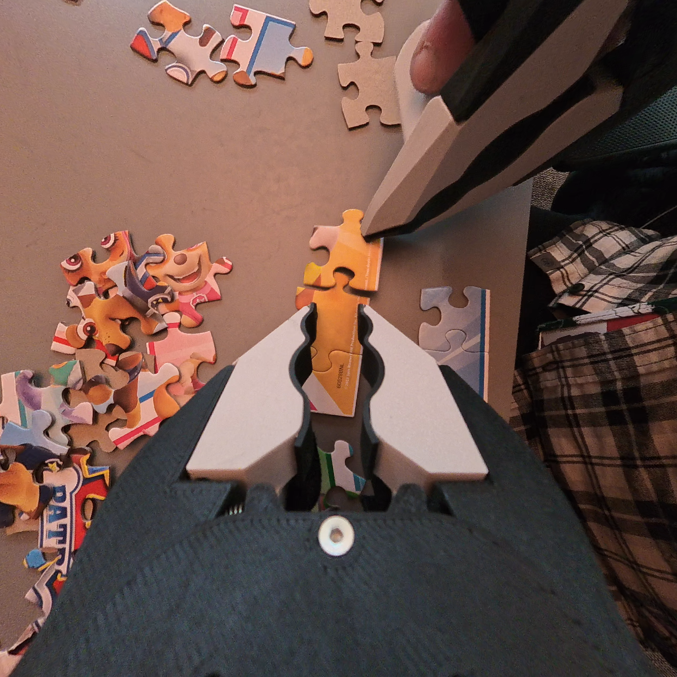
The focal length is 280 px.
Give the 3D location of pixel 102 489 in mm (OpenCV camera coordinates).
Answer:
(-120, 77, 144)

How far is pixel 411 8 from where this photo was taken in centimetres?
16.6

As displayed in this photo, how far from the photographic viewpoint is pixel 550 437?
246mm

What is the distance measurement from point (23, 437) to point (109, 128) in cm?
16.7

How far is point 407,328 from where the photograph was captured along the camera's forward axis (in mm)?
158

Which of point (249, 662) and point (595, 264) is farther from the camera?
point (595, 264)

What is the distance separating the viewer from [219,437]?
2.77 inches

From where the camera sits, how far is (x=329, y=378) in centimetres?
15.4

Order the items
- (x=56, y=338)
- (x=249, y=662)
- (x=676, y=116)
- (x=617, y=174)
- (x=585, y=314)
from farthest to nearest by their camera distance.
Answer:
(x=617, y=174) > (x=676, y=116) > (x=585, y=314) > (x=56, y=338) > (x=249, y=662)

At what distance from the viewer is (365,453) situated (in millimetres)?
81

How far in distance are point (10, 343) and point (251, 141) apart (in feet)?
0.544

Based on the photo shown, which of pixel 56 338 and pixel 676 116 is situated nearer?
pixel 56 338

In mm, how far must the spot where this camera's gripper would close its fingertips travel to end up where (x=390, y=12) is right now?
177

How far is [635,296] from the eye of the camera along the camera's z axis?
215 millimetres

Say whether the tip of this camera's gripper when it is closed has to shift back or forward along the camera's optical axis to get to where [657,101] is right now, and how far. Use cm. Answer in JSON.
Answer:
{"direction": "forward", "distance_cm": 10.8}

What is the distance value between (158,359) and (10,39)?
0.192 metres

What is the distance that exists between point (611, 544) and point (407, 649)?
29.2 centimetres

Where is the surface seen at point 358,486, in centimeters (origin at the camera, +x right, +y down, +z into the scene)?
(1.0, 7.9, 15.2)

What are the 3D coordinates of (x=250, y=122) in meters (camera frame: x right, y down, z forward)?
(-0.049, -0.121, 0.158)

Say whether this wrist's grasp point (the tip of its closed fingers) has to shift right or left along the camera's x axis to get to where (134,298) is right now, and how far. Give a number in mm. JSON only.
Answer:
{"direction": "left", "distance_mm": 107}

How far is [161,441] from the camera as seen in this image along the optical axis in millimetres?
70

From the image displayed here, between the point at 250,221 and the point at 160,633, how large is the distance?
159mm

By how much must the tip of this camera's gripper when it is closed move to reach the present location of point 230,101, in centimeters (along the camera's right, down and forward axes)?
(-6.1, -11.7, 0.7)

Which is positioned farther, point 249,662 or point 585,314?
point 585,314

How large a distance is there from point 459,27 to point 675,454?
0.254m

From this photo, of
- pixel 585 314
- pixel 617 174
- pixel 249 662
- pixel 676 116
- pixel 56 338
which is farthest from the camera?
pixel 617 174

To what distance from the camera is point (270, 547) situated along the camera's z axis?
0.156 feet
